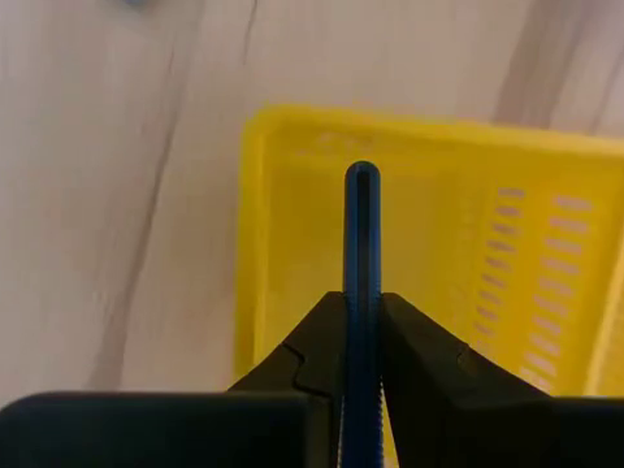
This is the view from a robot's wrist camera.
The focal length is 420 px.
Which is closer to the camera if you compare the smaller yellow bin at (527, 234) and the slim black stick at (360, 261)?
The slim black stick
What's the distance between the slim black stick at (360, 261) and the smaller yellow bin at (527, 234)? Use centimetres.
7.8 cm
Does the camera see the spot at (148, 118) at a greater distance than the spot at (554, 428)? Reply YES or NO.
YES
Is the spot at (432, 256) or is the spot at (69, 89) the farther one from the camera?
The spot at (432, 256)
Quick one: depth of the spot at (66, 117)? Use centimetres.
12.8 cm
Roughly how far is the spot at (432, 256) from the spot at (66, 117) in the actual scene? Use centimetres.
12.8 cm
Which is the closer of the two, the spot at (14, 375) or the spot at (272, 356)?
The spot at (272, 356)
